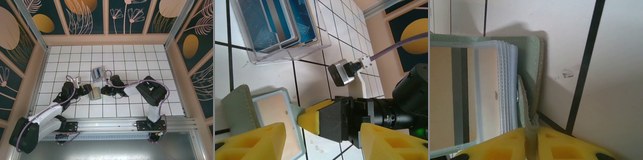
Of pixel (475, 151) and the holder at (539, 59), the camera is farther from the holder at (539, 59).
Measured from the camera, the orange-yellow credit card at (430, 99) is 109 mm away.
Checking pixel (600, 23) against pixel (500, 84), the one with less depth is pixel (600, 23).
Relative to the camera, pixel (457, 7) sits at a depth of 186 mm.
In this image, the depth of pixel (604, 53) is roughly 68 mm.
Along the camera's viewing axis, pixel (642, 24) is 57 mm out.
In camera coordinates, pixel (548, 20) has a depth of 87 mm.
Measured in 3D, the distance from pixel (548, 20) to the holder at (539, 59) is 21 mm.
